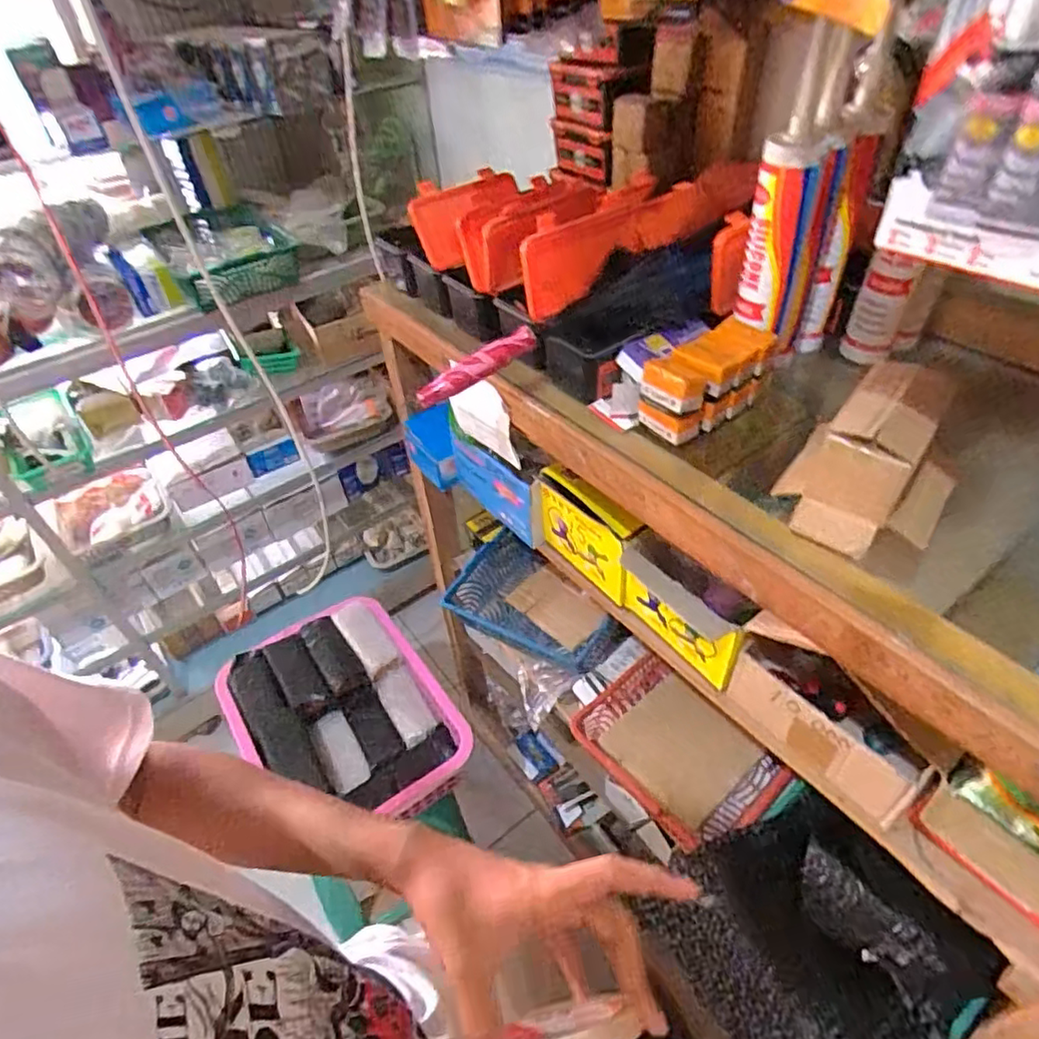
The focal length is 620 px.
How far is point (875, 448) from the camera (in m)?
0.435
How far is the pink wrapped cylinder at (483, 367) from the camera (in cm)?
57.1
